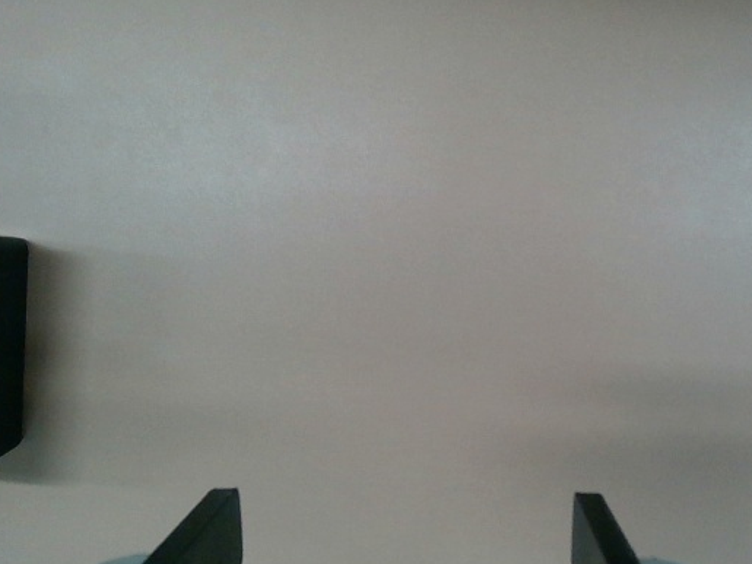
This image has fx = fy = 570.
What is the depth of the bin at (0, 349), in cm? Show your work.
Physical size ≈ 21.6 cm
Opposite edges: (5, 237), (5, 453)
Size in pixels = 453 - 237 = 216 px
Depth = focal length × physical size / size in pixels = 570 × 21.6 / 216 = 57.0 cm
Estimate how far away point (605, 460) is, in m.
0.580
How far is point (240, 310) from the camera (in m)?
0.572
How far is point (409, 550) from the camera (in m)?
0.595
